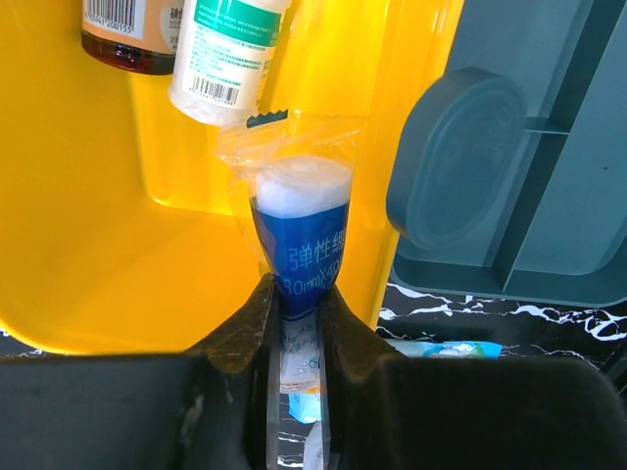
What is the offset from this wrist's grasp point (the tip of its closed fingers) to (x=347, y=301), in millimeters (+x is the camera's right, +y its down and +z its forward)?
(21, 11, 33)

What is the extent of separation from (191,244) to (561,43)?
0.226m

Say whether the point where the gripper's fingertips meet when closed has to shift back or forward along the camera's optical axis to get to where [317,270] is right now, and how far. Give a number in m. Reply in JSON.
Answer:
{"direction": "back", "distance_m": 0.032}

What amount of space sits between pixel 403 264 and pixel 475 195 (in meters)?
0.158

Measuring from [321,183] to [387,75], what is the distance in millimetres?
96

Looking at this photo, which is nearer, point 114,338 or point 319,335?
point 319,335

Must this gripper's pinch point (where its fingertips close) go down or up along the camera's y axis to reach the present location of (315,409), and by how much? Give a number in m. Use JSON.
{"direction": "down", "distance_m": 0.122}

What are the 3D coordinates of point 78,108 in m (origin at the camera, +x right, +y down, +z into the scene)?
(-0.111, -0.063, 0.185)

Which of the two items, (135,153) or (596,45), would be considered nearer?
(596,45)

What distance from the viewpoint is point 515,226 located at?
0.239 meters

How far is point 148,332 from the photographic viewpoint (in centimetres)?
17.8

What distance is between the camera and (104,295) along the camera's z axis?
0.626 ft

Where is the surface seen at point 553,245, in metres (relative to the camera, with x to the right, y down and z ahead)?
(0.162, 0.005, 0.250)

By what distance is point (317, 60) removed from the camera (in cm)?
20.3

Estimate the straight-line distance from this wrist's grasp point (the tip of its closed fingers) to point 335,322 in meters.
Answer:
0.051

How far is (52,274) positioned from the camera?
179 millimetres

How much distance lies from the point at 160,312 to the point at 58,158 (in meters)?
0.087

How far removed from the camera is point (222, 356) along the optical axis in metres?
0.076

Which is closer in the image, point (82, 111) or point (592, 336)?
point (82, 111)

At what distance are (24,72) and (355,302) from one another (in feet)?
0.539

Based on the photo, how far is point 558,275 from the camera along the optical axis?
259 millimetres

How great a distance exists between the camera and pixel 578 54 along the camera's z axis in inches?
7.35

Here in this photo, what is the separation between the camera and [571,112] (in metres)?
0.192

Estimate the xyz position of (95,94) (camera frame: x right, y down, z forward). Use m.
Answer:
(-0.108, -0.073, 0.195)

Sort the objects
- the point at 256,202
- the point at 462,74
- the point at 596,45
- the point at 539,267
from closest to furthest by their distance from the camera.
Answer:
the point at 462,74, the point at 256,202, the point at 596,45, the point at 539,267

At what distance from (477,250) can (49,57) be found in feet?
0.846

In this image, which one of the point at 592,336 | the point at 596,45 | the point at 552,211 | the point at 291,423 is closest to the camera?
the point at 596,45
